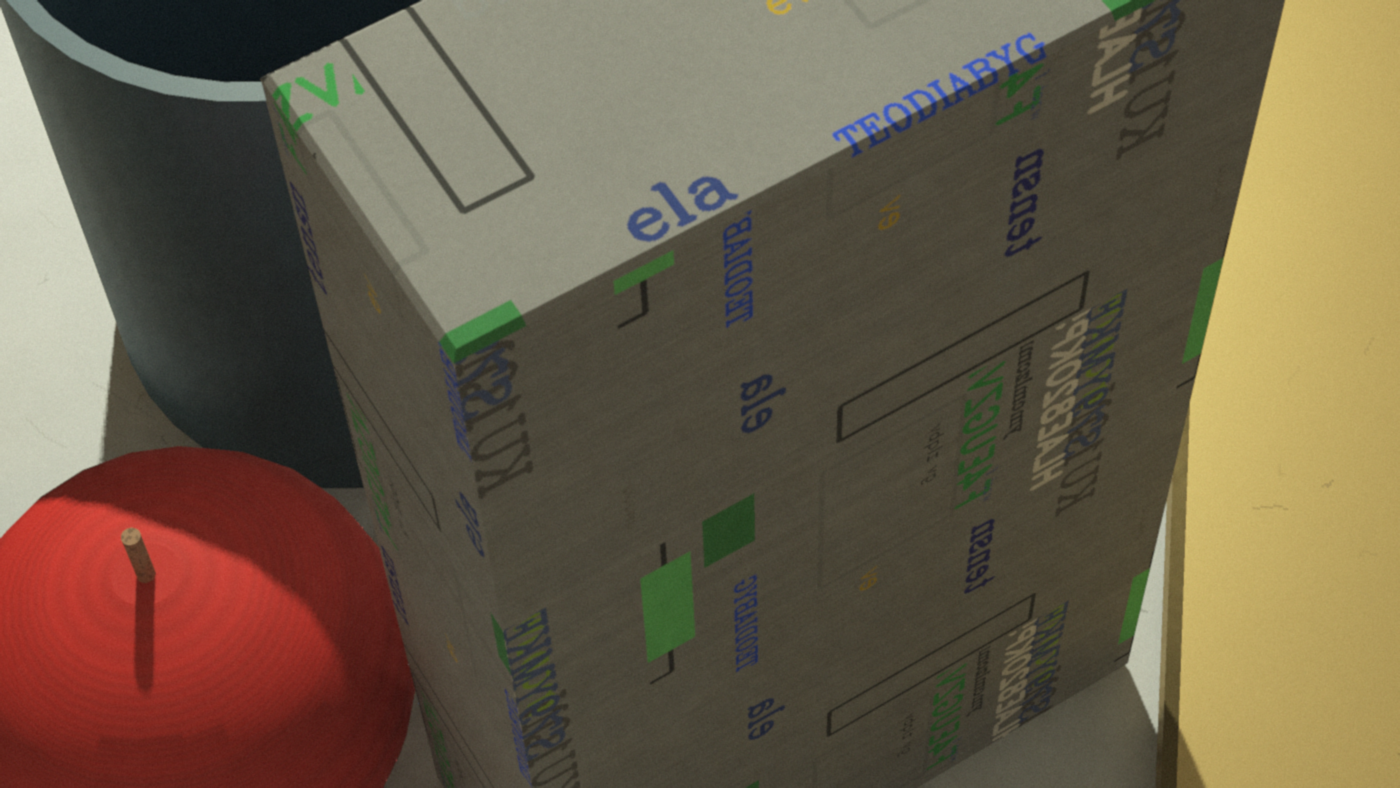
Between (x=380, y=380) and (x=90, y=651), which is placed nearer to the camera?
(x=380, y=380)

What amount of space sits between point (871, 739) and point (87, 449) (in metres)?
0.139

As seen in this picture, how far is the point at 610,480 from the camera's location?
11.19 inches

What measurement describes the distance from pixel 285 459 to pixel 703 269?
18.0cm

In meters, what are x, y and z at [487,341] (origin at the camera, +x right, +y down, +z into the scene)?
(-0.019, -0.005, 0.252)

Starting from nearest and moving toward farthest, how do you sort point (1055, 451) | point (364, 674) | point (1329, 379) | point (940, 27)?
point (940, 27), point (1055, 451), point (364, 674), point (1329, 379)

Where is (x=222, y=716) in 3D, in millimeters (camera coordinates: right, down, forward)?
(-61, 41, 357)

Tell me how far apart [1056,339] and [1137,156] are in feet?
0.099

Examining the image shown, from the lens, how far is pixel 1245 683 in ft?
1.315

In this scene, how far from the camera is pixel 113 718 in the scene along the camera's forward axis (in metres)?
0.356

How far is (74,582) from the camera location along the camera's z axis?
36.3 cm

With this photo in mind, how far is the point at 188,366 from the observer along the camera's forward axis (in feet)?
1.366

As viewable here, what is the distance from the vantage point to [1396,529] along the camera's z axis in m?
0.413

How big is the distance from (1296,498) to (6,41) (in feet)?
0.762

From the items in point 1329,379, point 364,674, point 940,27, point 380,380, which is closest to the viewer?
point 940,27

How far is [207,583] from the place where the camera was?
362mm

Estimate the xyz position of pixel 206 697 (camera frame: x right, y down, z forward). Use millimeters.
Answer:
(-63, 39, 357)

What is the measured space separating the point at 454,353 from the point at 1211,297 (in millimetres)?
116

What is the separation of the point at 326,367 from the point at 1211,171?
14.9 cm

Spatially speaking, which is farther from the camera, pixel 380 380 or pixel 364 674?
pixel 364 674

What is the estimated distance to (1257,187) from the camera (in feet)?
1.465

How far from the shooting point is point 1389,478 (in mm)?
418
